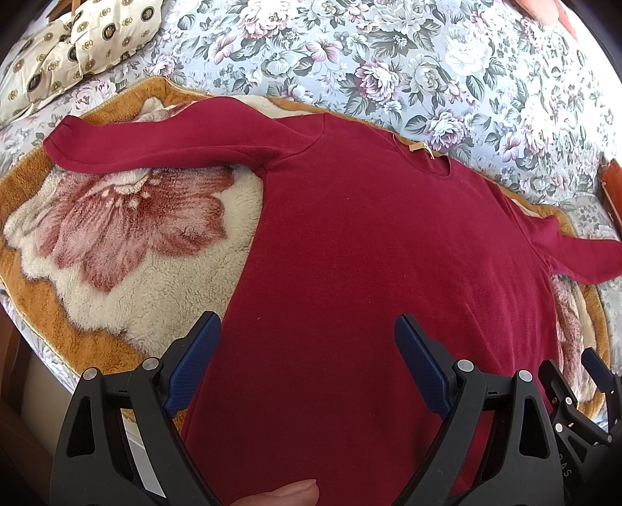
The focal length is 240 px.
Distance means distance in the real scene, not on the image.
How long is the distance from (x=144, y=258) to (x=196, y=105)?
0.704 feet

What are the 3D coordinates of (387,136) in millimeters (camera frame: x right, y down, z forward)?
(118, -176, 315)

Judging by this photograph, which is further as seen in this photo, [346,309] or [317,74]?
[317,74]

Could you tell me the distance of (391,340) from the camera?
0.135 metres

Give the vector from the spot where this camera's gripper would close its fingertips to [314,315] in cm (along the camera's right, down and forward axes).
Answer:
(0.4, 0.1, 0.8)

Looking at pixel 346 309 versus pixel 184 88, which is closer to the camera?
pixel 346 309

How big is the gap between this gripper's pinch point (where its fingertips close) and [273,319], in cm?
2.0

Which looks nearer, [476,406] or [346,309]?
[476,406]

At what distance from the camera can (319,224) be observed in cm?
17.9

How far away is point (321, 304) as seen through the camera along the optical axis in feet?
0.469

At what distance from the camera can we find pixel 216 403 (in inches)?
3.93

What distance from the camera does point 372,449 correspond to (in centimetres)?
9.5

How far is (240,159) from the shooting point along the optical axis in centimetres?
20.1

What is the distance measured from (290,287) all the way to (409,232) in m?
0.116

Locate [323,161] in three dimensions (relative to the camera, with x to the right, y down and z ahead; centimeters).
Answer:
(1.5, -9.3, 22.7)

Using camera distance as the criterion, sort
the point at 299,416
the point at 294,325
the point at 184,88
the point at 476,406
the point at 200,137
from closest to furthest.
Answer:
the point at 476,406 → the point at 299,416 → the point at 294,325 → the point at 200,137 → the point at 184,88

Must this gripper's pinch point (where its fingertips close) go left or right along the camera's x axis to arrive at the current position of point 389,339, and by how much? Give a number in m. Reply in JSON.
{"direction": "right", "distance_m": 0.051}

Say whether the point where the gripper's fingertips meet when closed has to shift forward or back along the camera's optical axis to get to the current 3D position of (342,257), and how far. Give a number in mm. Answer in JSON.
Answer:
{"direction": "forward", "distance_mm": 35}

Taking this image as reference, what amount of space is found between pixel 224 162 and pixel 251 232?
8.3 cm

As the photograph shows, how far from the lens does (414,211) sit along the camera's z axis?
0.696 ft

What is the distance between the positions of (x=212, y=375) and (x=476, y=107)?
531mm

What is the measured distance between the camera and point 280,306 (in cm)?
13.8

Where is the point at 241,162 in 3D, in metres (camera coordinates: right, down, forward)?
(-0.061, -0.085, 0.203)

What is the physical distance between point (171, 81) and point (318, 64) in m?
0.313

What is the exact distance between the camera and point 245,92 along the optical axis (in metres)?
0.369

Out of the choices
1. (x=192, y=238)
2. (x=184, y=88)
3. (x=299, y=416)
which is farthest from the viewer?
(x=184, y=88)

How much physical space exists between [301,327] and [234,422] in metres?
0.066
